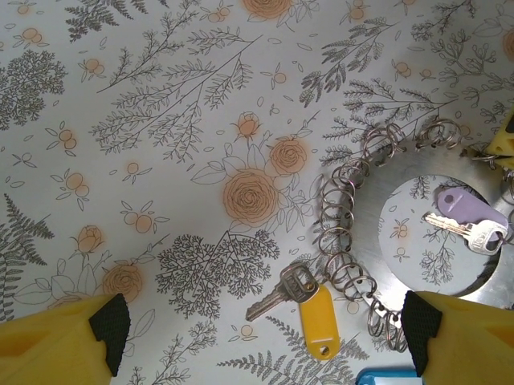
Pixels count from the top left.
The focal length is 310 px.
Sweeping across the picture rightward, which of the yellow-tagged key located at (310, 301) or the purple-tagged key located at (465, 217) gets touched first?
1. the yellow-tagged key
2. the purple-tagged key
1. the yellow-tagged key
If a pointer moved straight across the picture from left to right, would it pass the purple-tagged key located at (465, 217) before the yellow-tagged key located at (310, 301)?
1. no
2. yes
1. no
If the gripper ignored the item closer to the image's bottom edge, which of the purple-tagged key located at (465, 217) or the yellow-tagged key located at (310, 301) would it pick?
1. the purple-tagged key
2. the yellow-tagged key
1. the purple-tagged key
